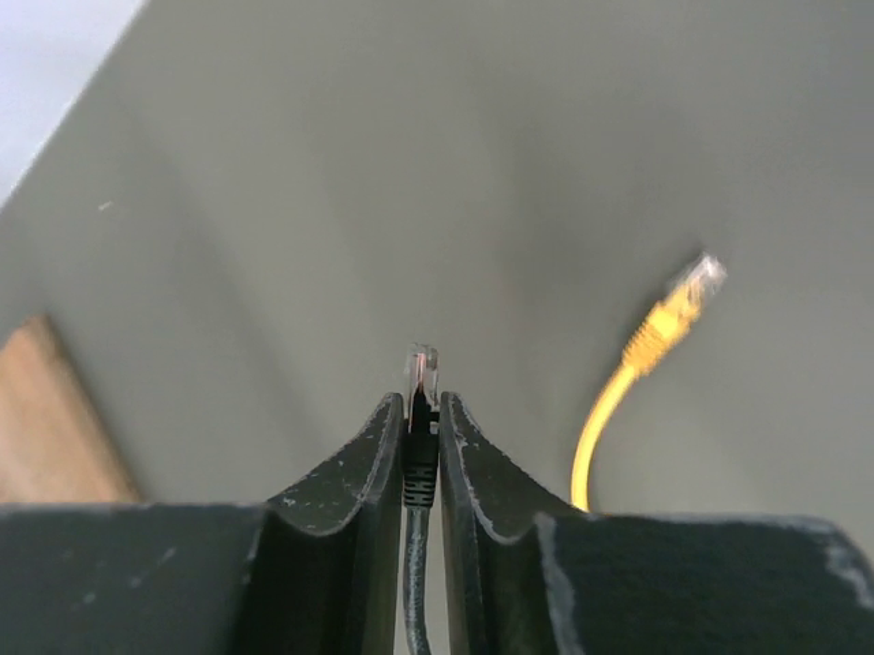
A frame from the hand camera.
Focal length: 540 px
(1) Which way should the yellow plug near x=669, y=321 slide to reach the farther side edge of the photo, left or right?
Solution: left
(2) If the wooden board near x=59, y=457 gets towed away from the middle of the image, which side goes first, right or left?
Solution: left
